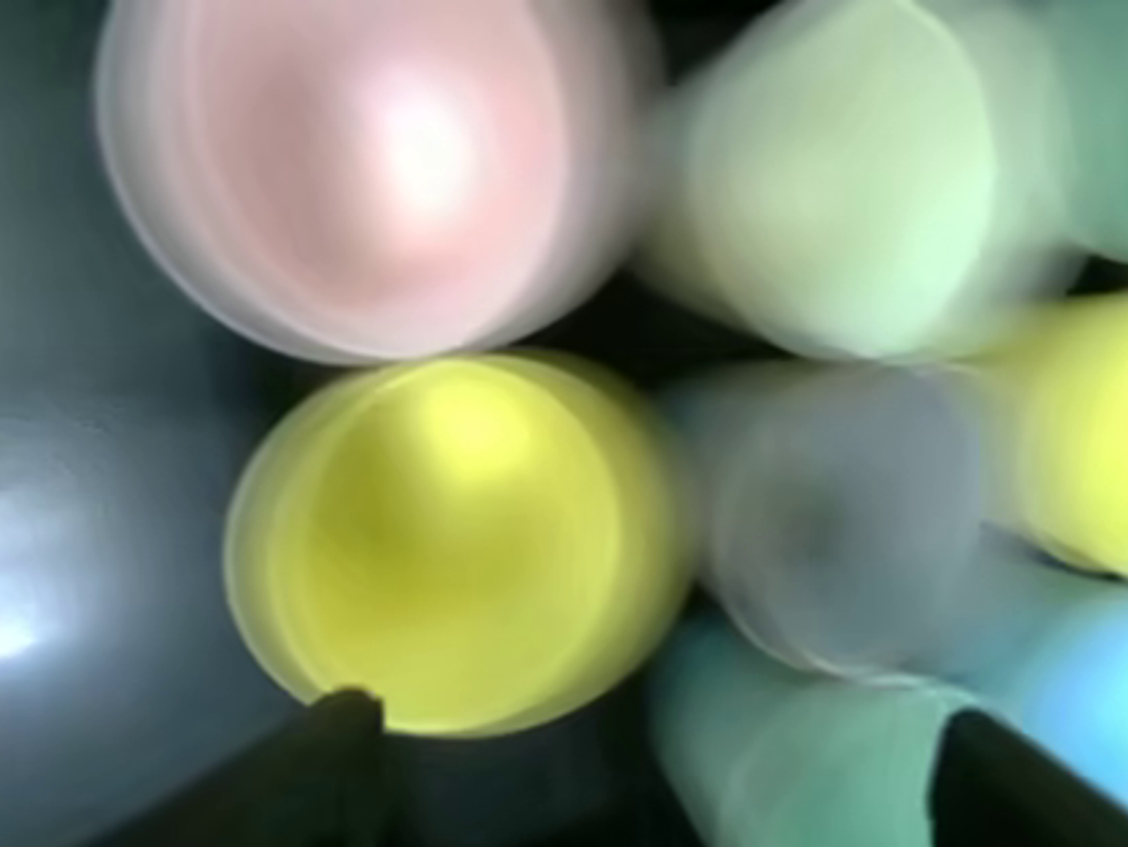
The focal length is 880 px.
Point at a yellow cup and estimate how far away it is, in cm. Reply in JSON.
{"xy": [460, 543], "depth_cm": 17.7}
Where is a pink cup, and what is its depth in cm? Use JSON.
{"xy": [371, 168], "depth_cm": 15.4}
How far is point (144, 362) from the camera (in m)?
0.21
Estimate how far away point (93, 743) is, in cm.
22.7
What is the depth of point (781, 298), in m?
0.18
